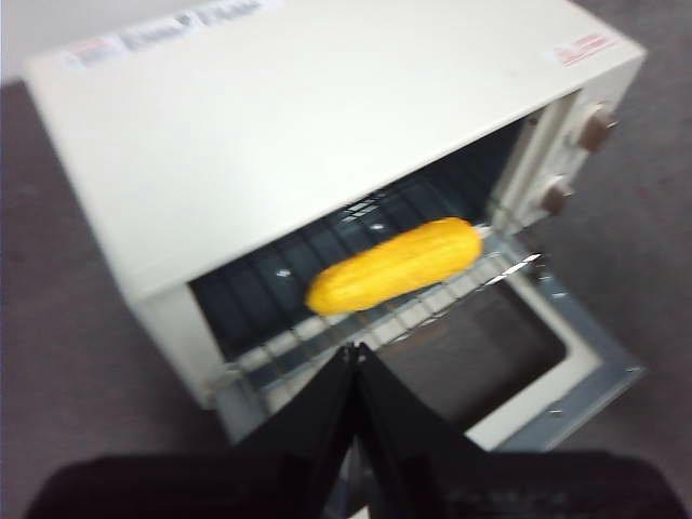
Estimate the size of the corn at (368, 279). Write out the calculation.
Actual size: about 13.6 cm
Edges: (308, 306), (477, 232)
Size in the image = sqrt((477 - 308)^2 + (306 - 232)^2) = 184 px
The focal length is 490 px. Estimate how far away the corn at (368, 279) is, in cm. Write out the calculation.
Distance = focal length * actual size / size in the image = 490 * 13.6 / 184 = 36.2 cm
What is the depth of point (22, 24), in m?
0.557
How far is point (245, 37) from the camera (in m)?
0.338
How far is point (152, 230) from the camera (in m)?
0.246
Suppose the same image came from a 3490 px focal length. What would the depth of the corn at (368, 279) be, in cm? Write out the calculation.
Distance = focal length * actual size / size in the image = 3490 * 13.6 / 184 = 258.0 cm
